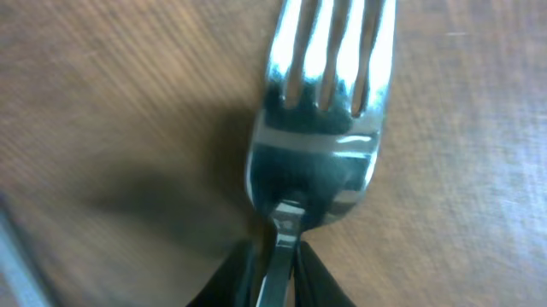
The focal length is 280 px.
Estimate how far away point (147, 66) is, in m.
0.068
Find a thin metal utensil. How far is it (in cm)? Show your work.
Location: (314, 144)
Opposite edges: (252, 137), (375, 163)
Size in pixels = sqrt((375 - 252)^2 + (163 - 137)^2) = 126 px
True size ≈ 3.2 cm
Distance from the camera = focal length * true size / size in pixels = 280 * 3.2 / 126 = 7.1 cm
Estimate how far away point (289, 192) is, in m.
0.074
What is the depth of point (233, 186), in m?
0.083
